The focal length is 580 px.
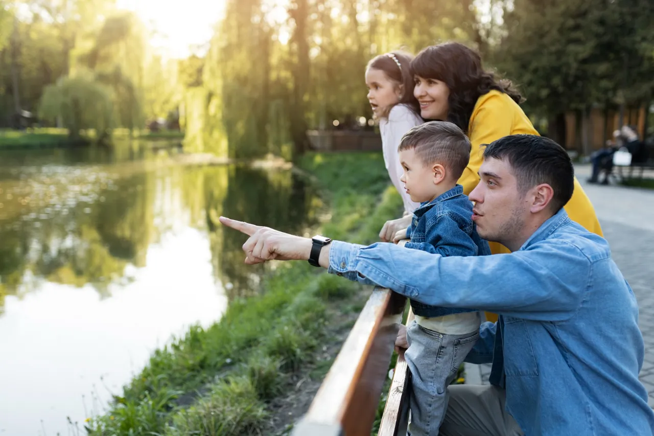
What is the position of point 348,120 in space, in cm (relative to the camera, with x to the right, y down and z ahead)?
(122, -546, 3244)

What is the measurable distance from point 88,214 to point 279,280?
7.17 m

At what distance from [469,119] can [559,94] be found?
21.2 metres

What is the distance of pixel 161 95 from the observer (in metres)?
34.0

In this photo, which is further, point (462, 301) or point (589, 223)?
point (589, 223)

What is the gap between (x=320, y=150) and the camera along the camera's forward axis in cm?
2723

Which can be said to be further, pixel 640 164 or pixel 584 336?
pixel 640 164

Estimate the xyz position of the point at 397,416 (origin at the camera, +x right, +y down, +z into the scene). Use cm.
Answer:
(19, 55, 159)

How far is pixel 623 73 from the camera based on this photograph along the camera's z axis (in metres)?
19.9

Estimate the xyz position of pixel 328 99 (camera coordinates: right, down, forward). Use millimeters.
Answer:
(49, -4580, 22297)

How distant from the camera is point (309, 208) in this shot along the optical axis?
45.8 ft

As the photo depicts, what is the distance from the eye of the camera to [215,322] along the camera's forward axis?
603cm

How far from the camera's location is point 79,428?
14.2ft

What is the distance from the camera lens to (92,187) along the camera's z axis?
1720 cm

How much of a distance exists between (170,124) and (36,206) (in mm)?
57789

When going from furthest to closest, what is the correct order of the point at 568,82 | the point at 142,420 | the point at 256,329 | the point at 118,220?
the point at 568,82 → the point at 118,220 → the point at 256,329 → the point at 142,420

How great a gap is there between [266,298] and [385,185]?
983 cm

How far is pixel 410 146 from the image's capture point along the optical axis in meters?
1.90

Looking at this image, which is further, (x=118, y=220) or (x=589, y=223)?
(x=118, y=220)

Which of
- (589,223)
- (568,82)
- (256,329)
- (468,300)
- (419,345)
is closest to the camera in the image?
(468,300)

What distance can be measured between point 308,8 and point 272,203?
9.19 metres

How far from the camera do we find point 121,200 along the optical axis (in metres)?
15.1

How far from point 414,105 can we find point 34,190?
52.0 ft
